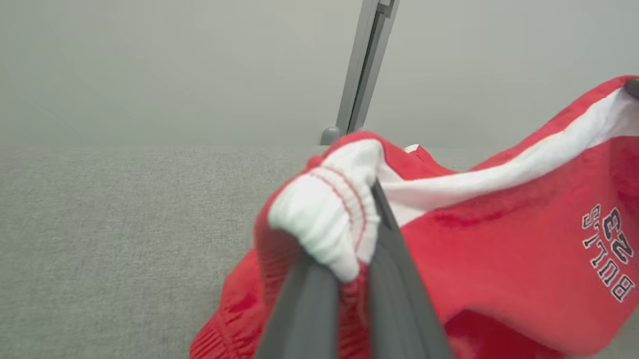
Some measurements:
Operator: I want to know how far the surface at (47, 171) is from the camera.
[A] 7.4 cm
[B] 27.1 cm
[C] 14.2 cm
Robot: B
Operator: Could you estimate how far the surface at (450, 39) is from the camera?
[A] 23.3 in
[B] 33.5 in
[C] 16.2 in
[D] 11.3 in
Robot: A
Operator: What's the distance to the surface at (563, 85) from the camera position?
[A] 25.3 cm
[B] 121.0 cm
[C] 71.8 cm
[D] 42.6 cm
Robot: C
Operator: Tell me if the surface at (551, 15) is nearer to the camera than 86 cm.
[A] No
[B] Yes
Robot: B
